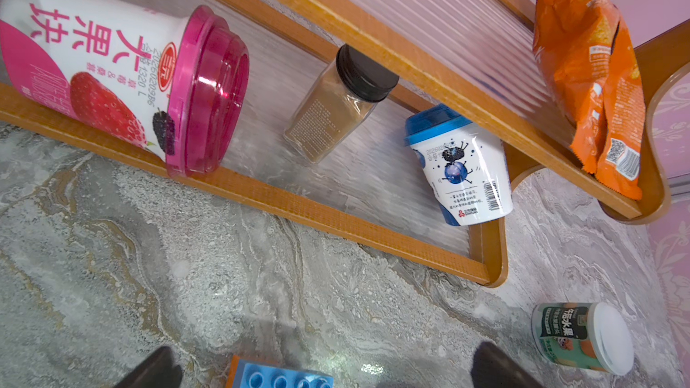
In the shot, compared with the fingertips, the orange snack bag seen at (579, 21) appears higher.
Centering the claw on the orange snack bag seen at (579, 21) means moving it 6.6 in to the right and 3.5 in up.
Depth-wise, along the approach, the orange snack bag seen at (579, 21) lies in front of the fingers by 6.5 in.
